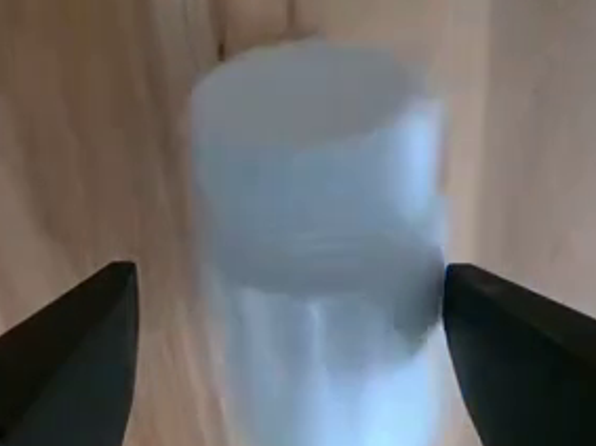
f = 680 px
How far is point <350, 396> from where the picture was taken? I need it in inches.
around 4.4 inches
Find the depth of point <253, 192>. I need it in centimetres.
around 9.8 centimetres
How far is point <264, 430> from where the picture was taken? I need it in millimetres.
around 124 millimetres
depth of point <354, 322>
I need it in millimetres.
around 106 millimetres
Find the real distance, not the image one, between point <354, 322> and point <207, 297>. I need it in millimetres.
around 56 millimetres
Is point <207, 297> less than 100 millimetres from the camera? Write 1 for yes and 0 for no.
0
